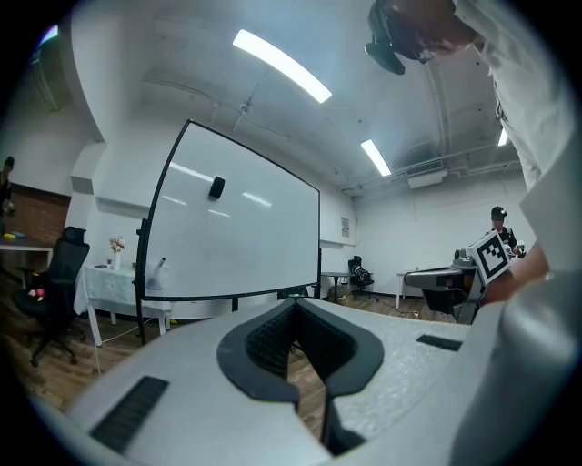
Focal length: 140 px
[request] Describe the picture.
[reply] A wide-angle view from a gripper shows a room with a large whiteboard, office chairs, tables, bright ceiling lights and people on the right and at the far left.
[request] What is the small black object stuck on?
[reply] The whiteboard.
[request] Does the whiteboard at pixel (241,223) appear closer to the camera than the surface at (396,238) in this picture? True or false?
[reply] true
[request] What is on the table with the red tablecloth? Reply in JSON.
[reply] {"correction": "The tablecloth is pale, not red", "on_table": "a vase of flowers, among other things"}
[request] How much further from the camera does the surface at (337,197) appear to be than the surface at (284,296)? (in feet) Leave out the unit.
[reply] 5.5
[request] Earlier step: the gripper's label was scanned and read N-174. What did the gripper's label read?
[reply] The gripper's label read N-174.
